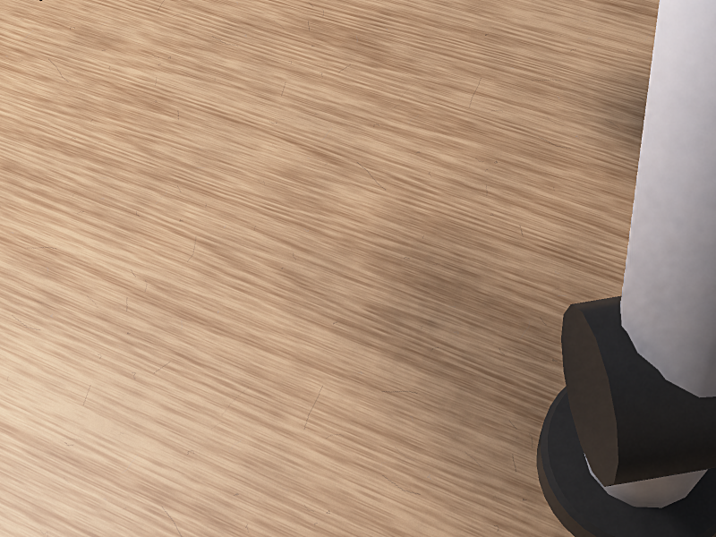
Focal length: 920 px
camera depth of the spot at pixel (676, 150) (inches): 14
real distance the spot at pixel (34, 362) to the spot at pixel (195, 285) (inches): 5
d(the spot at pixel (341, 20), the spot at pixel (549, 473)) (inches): 18
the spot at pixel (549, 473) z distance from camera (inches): 23
